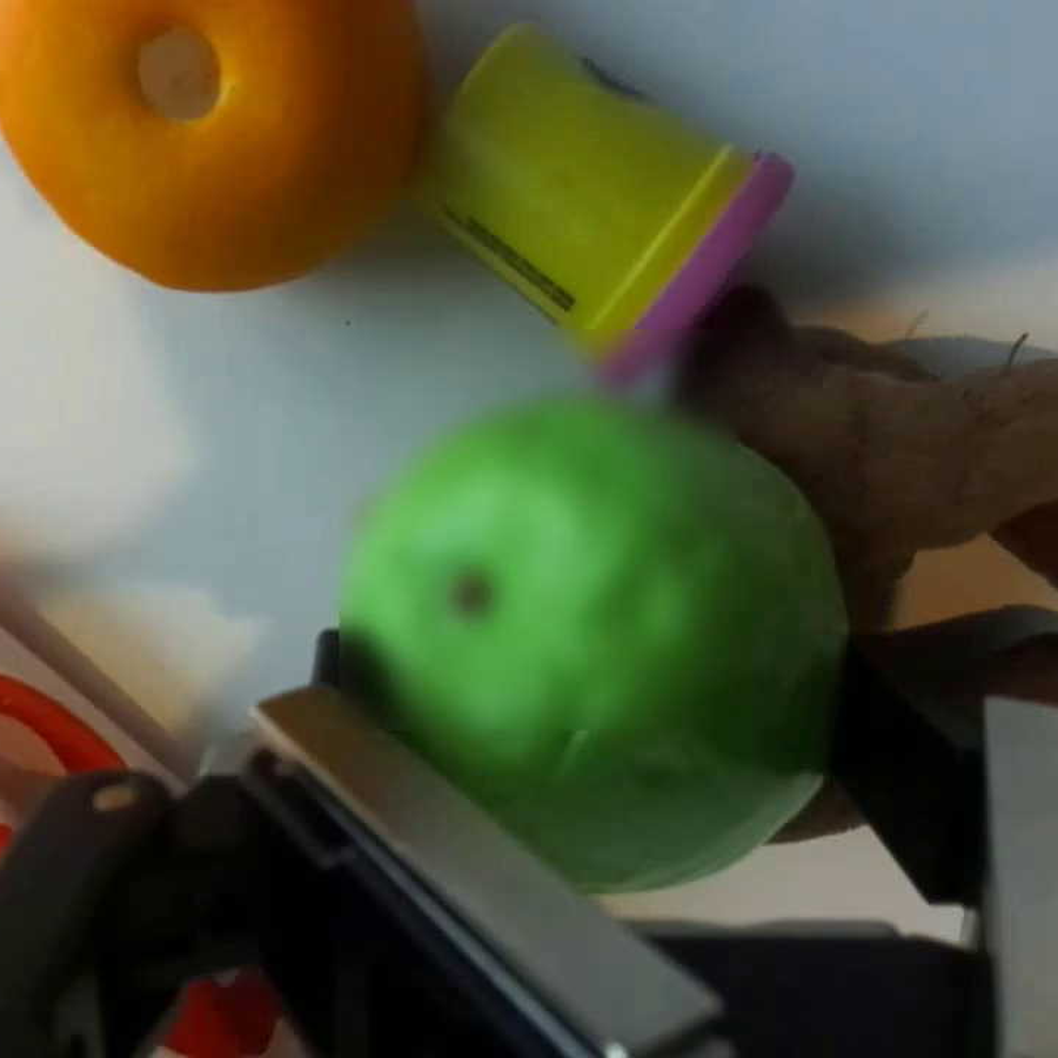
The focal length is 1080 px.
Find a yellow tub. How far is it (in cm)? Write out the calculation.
Location: (560, 191)
Endpoints: (449, 106), (720, 289)
Apparent size = √((720 - 449)² + (289 - 106)²) = 327 px
Actual size ≈ 5.7 cm
Depth = focal length · actual size / apparent size = 1080 · 5.7 / 327 = 18.8 cm
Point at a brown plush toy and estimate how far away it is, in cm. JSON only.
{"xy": [1002, 440], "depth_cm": 17.2}
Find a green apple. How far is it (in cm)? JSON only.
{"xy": [591, 616], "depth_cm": 12.6}
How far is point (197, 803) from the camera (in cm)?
11.5
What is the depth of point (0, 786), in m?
0.242
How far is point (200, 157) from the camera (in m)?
0.173
